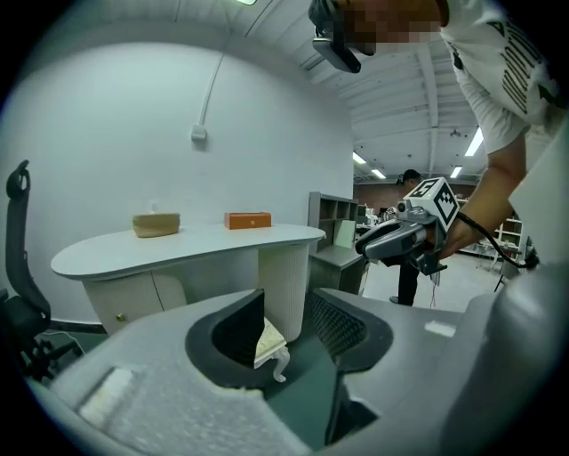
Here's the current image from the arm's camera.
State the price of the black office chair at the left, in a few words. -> Can't tell from the photo.
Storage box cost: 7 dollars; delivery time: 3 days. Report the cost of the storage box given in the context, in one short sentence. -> The storage box costs 7 dollars.
Please report the distance between the lens and the spot at (165, 277). Report lengths in inches. Answer in a sentence. -> The camera is 13.7 inches from the spot at (165, 277).
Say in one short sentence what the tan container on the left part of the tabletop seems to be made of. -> It seems to be made of a woven material, like a basket.
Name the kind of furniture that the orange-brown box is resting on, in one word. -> Table
